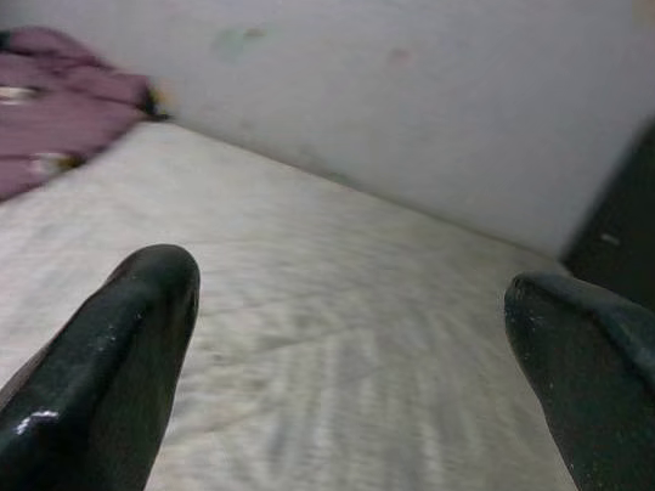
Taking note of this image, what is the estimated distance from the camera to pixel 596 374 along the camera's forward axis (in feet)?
0.242

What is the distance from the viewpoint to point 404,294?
98.9 centimetres

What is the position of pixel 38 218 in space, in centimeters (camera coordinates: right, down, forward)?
(-47.1, -4.5, 79.8)

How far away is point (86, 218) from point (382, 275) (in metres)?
0.571

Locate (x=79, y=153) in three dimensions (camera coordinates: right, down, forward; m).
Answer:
(-0.504, -0.187, 0.997)

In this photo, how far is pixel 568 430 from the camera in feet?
0.267

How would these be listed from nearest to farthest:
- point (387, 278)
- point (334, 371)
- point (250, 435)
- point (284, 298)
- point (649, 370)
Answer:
point (649, 370), point (250, 435), point (334, 371), point (284, 298), point (387, 278)

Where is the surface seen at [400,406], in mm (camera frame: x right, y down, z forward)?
(104, 229, 701)

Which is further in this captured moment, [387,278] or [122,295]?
[387,278]

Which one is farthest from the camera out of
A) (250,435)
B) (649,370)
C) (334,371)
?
(334,371)

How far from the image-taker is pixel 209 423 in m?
0.565

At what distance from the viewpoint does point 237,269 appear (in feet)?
2.830

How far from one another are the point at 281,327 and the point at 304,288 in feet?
0.430

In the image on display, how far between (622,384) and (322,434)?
1.912 ft

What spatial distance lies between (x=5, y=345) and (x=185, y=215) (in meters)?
0.446

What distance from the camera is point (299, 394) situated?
655mm

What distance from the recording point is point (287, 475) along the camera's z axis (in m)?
0.540

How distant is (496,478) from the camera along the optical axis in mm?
645

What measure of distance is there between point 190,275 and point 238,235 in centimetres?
88.1

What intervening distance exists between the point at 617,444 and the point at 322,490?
531mm

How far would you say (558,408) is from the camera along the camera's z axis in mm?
84

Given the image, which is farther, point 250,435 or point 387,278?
point 387,278

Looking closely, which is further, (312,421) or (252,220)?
(252,220)
